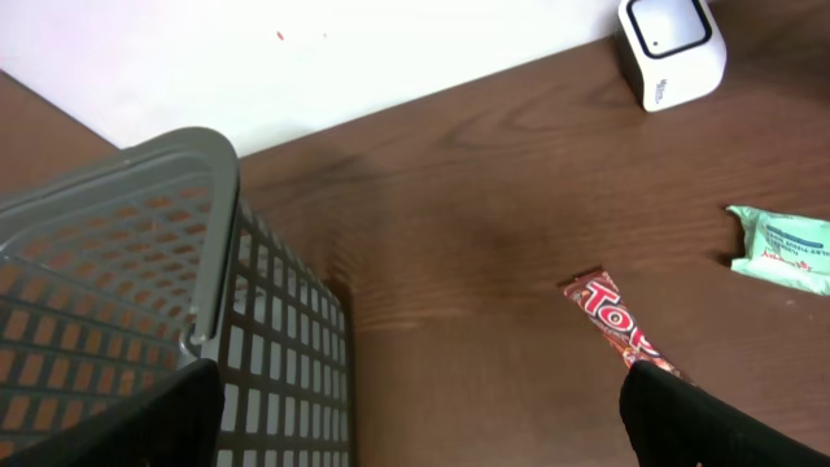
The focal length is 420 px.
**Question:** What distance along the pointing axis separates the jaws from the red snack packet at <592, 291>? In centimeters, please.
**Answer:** 28.6 cm

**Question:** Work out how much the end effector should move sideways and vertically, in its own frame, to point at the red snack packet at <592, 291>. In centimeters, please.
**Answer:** 17.6 cm right / 16.6 cm down

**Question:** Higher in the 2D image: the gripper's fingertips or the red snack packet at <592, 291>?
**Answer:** the red snack packet at <592, 291>

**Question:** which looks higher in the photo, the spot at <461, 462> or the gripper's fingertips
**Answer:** the gripper's fingertips

